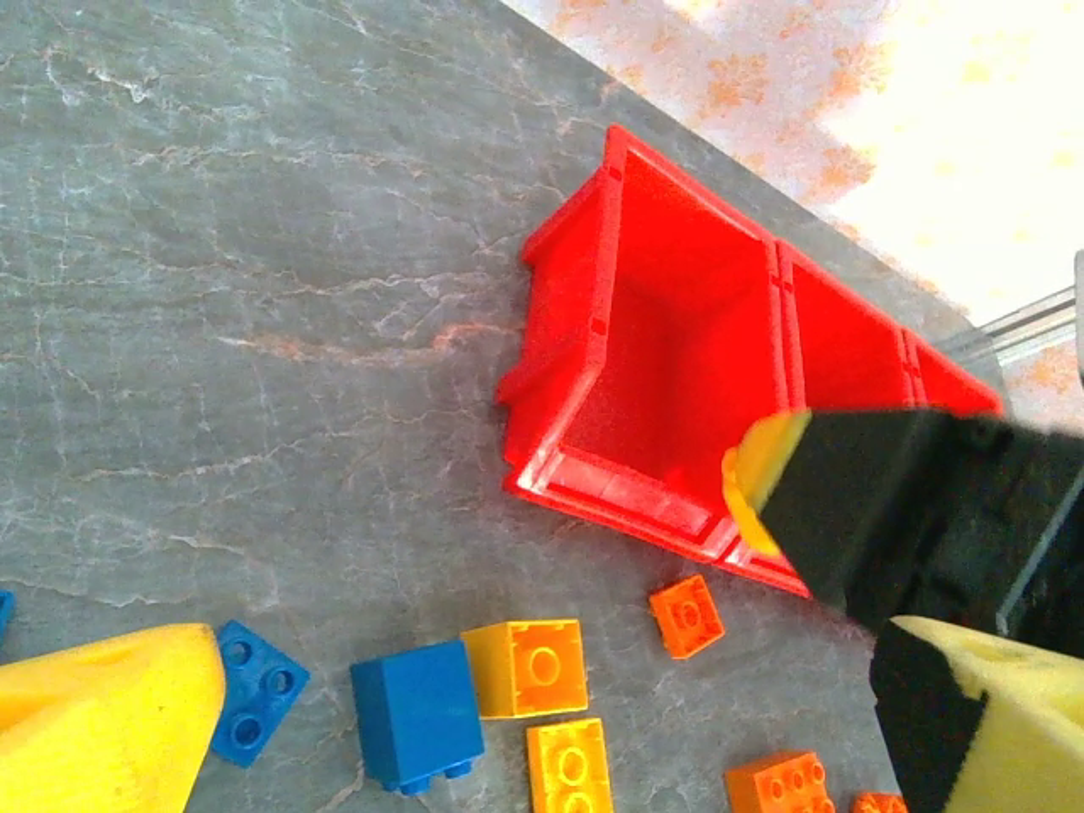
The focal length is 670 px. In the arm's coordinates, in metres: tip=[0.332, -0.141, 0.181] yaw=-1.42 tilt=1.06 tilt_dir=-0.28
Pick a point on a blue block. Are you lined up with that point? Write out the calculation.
Blue block: pixel (415, 713)
Spot straight below the gripper: (261, 700)
Error right in the image ≈ 0.047 m
Error up in the image ≈ -0.003 m
Image right, in the arm's axes = (cos(yaw), sin(yaw)) = (cos(-1.42), sin(-1.42)) = (0.150, -0.989)
Image up, in the arm's axes = (-sin(yaw), cos(yaw)) = (0.989, 0.150)
Move = error right × image right + error up × image up = 0.047 × (0.150, -0.989) + (-0.003) × (0.989, 0.150) = (0.004, -0.047) m
New position = tip + move = (0.332, -0.141) + (0.004, -0.047) = (0.336, -0.188) m
Distance to move = √(0.004² + (-0.047)²) = 0.047 m
Lined up (within 0.02 m)? 0.047 ≥ 0.02, so no
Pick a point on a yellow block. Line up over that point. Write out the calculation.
Yellow block: pixel (527, 666)
Spot straight below the gripper: (261, 700)
Error right in the image ≈ 0.085 m
Error up in the image ≈ 0.012 m
Image right, in the arm's axes = (cos(yaw), sin(yaw)) = (cos(-1.42), sin(-1.42)) = (0.150, -0.989)
Image up, in the arm's axes = (-sin(yaw), cos(yaw)) = (0.989, 0.150)
Move = error right × image right + error up × image up = 0.085 × (0.150, -0.989) + 0.012 × (0.989, 0.150) = (0.025, -0.082) m
New position = tip + move = (0.332, -0.141) + (0.025, -0.082) = (0.357, -0.223) m
Distance to move = √(0.025² + (-0.082)²) = 0.086 m
Lined up before moving (within 0.02 m)? 0.086 ≥ 0.02, so no
